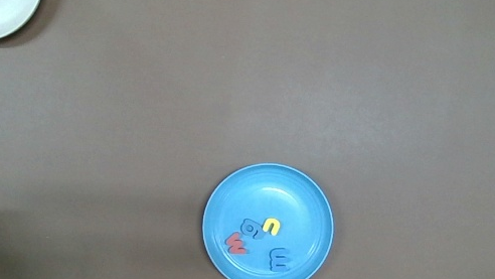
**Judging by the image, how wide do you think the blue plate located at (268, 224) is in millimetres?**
197 millimetres

